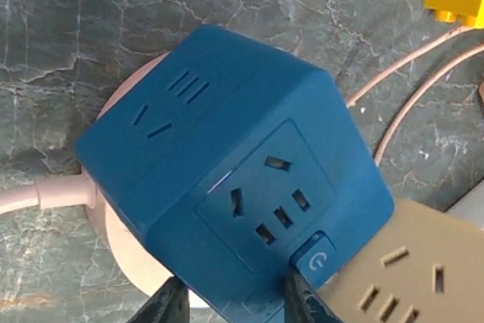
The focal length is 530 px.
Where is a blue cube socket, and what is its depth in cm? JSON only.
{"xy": [225, 158], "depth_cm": 12.1}
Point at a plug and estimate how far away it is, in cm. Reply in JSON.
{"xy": [461, 302], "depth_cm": 13.8}
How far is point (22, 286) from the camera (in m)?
0.206
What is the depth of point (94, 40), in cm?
17.8
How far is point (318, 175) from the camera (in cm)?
13.4
